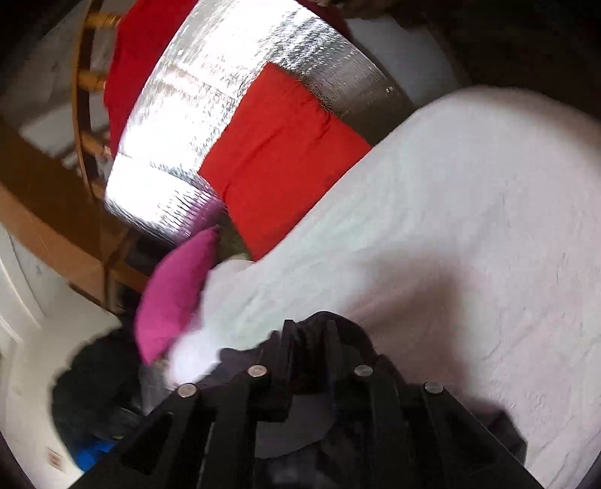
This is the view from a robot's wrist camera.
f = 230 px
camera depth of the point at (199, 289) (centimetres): 53
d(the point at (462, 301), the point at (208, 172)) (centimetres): 70
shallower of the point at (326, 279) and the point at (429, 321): point at (429, 321)
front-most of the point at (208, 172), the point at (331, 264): point at (331, 264)
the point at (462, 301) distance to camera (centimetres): 13
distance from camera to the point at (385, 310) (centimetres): 18
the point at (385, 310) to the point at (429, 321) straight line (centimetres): 4
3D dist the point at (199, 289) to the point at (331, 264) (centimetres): 40
